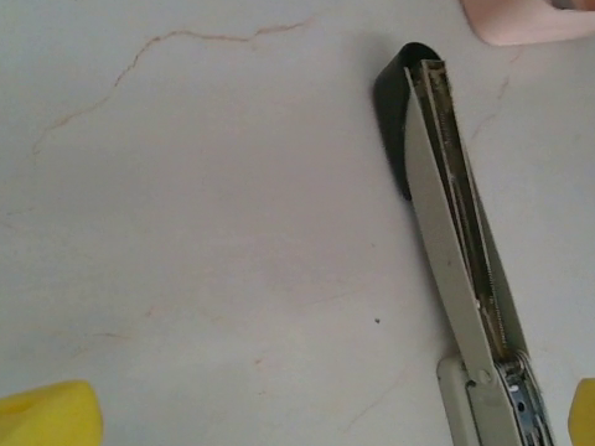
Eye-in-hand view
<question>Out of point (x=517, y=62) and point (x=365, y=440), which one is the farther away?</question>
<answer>point (x=517, y=62)</answer>
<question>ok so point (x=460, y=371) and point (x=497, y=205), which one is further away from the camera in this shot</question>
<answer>point (x=497, y=205)</answer>
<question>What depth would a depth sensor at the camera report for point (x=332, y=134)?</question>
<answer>21.4 centimetres</answer>
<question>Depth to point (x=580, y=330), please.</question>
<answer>24.8 centimetres</answer>
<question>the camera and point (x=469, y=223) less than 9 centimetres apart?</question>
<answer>no</answer>
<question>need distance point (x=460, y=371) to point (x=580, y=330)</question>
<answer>9.4 centimetres</answer>
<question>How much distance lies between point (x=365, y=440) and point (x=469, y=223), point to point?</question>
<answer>9.6 centimetres</answer>
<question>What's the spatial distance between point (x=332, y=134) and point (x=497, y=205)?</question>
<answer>9.7 centimetres</answer>
